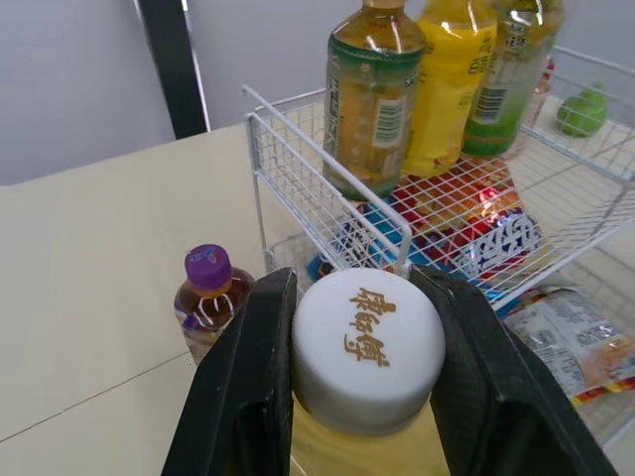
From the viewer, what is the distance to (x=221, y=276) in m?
0.258

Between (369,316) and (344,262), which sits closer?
(369,316)

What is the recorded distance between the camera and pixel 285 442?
0.065 metres

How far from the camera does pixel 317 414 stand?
3.01 inches

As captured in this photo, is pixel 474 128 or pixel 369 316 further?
pixel 474 128

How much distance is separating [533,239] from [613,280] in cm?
16.5

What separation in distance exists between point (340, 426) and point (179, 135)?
81.2cm

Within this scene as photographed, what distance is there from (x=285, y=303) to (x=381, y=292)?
21 millimetres

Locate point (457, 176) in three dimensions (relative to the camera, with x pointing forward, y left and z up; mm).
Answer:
(355, -127, 56)

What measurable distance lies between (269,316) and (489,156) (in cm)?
31.0

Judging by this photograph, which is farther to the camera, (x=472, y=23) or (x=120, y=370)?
(x=120, y=370)

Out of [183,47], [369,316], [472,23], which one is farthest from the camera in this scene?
[183,47]

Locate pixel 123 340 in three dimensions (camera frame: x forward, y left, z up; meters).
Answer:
(0.386, 0.195, -0.102)

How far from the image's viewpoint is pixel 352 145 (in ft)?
0.855

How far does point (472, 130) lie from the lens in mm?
313

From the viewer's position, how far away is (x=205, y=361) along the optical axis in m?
0.067

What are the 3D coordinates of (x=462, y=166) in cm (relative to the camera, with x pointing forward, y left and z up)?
(35.7, -13.2, 6.6)

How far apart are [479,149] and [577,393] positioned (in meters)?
0.216

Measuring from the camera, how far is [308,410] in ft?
0.259

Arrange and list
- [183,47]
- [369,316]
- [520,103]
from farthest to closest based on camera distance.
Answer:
[183,47] → [520,103] → [369,316]

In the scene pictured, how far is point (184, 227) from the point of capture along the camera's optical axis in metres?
0.502

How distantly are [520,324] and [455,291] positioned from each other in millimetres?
304

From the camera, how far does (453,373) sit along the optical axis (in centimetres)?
7.2
